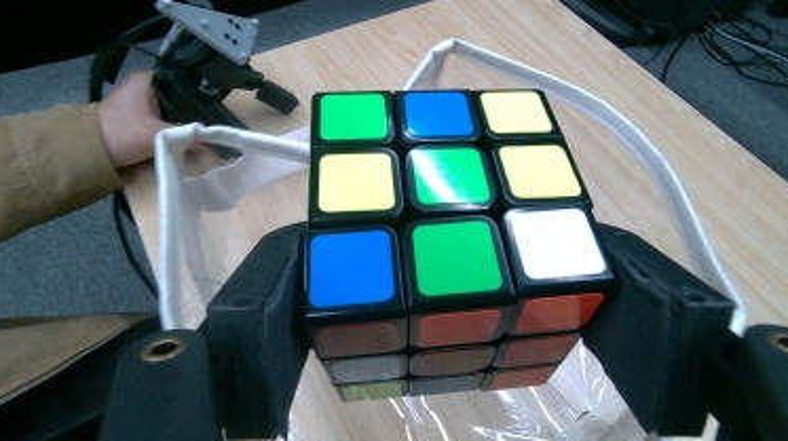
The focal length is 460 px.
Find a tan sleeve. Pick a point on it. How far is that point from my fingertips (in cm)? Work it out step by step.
Where the fingertips would meet: pixel (441, 245), depth: about 11.2 cm
Tan sleeve: pixel (36, 171), depth: about 37.4 cm
Ahead = object depth - fingertip depth = 37.4 - 11.2 = 26.2 cm
Right of the fingertips: about -31.1 cm
Down from the fingertips: about -4.5 cm
Total distance = sqrt(ahead^2 + right^2 + down^2) = sqrt(26.2^2 + (-31.1)^2 + (-4.5)^2) = 40.9 cm
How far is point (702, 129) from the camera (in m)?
0.53
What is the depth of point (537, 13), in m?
0.64
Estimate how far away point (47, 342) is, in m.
0.40
